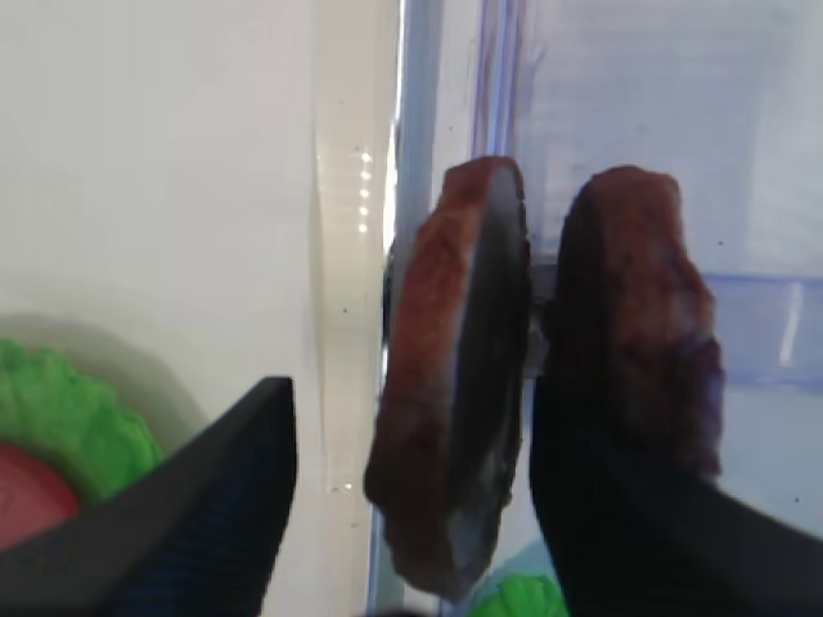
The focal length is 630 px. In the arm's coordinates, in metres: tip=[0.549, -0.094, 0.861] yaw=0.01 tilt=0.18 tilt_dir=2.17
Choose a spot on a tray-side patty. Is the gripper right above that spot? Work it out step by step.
Tray-side patty: pixel (450, 384)
Spot straight below the gripper: (413, 417)
Error right in the picture ≈ 0.008 m
Error up in the picture ≈ 0.015 m
Picture right, in the arm's axes = (cos(yaw), sin(yaw)) = (cos(0.01), sin(0.01)) = (1.000, 0.010)
Picture up, in the arm's axes = (-sin(yaw), cos(yaw)) = (-0.010, 1.000)
Move = error right × picture right + error up × picture up = 0.008 × (1.000, 0.010) + 0.015 × (-0.010, 1.000) = (0.008, 0.015) m
Target = tip + move = (0.549, -0.094) + (0.008, 0.015) = (0.557, -0.079) m
Length of the move = √(0.008² + 0.015²) = 0.017 m
Lined up (within 0.02 m)? 0.017 < 0.02, so yes
